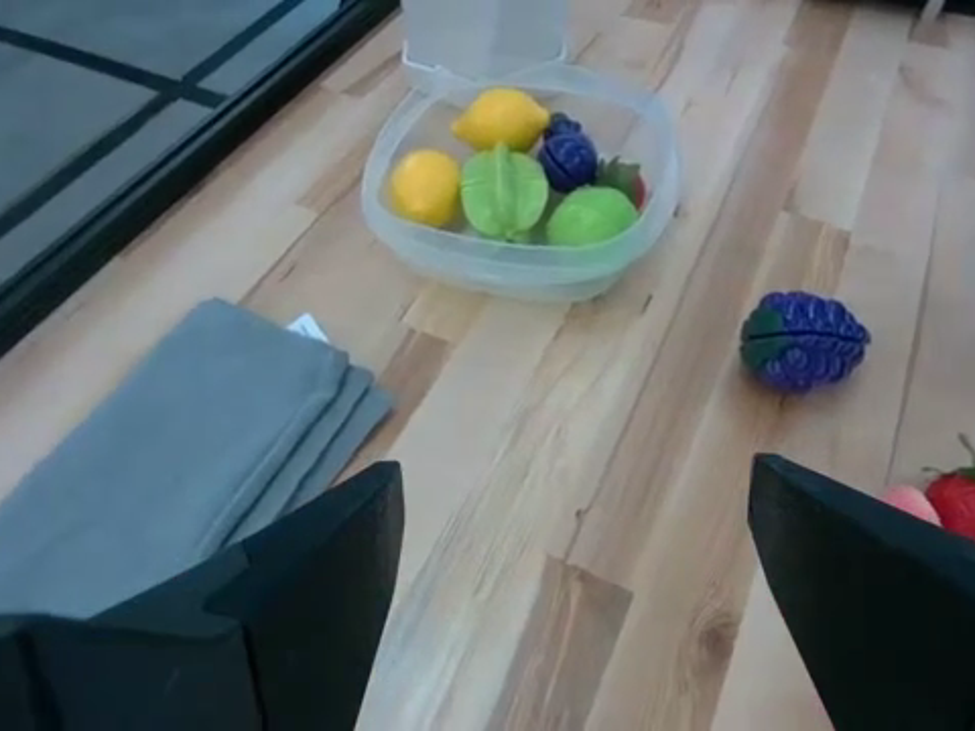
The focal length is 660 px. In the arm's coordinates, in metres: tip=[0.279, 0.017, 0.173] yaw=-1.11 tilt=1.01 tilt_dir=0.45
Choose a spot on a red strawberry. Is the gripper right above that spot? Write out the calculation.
Red strawberry: at (973, 494)
Spot straight below the gripper: (530, 711)
Gap right in the picture ~ 0.183 m
Gap up in the picture ~ 0.074 m
Picture right, in the arm's axes = (cos(yaw), sin(yaw)) = (cos(-1.11), sin(-1.11)) = (0.445, -0.896)
Picture up, in the arm's axes = (-sin(yaw), cos(yaw)) = (0.896, 0.445)
Move = gap right * picture right + gap up * picture up = 0.183 * (0.445, -0.896) + 0.074 * (0.896, 0.445) = (0.148, -0.131) m
Target = tip + move = (0.279, 0.017) + (0.148, -0.131) = (0.427, -0.114) m
Length of the move = sqrt(0.148**2 + (-0.131)**2) = 0.198 m
Lined up (within 0.02 m)? 0.198 >= 0.02, so no
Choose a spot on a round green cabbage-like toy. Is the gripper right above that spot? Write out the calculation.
Round green cabbage-like toy: at (594, 216)
Spot straight below the gripper: (530, 711)
Gap right in the picture ~ 0.034 m
Gap up in the picture ~ 0.224 m
Picture right, in the arm's axes = (cos(yaw), sin(yaw)) = (cos(-1.11), sin(-1.11)) = (0.445, -0.896)
Picture up, in the arm's axes = (-sin(yaw), cos(yaw)) = (0.896, 0.445)
Move = gap right * picture right + gap up * picture up = 0.034 * (0.445, -0.896) + 0.224 * (0.896, 0.445) = (0.216, 0.069) m
Target = tip + move = (0.279, 0.017) + (0.216, 0.069) = (0.495, 0.086) m
Length of the move = sqrt(0.216**2 + 0.069**2) = 0.227 m
Lined up (within 0.02 m)? 0.227 >= 0.02, so no
